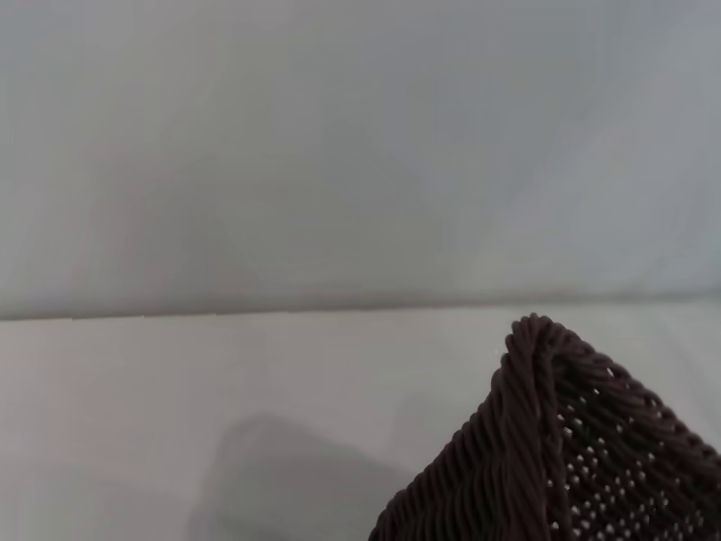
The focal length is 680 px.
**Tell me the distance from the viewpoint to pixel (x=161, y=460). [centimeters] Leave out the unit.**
30.7

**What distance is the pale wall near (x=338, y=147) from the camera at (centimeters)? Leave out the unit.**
32.0

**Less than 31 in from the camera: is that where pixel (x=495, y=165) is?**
yes

